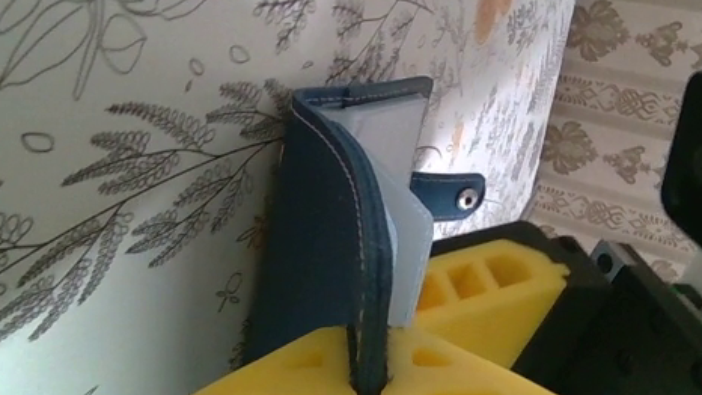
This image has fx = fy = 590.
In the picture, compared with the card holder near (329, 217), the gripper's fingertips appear lower.
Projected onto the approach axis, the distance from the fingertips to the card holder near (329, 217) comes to 3.4 cm.
